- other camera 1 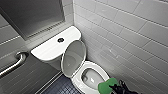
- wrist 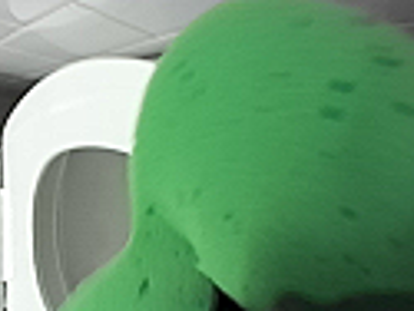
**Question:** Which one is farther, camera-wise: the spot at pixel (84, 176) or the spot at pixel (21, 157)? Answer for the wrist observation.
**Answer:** The more distant is the spot at pixel (84, 176).

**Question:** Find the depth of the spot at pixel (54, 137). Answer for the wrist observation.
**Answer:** 12.4 inches.

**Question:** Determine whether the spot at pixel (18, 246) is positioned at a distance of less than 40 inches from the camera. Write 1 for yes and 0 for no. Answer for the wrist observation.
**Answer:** 1

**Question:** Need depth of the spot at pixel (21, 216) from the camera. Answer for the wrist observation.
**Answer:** 14.5 inches, roughly.

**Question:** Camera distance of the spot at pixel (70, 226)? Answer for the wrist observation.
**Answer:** That's 16.5 inches.

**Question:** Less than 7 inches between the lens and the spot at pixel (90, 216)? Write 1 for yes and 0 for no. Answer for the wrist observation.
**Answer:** 0

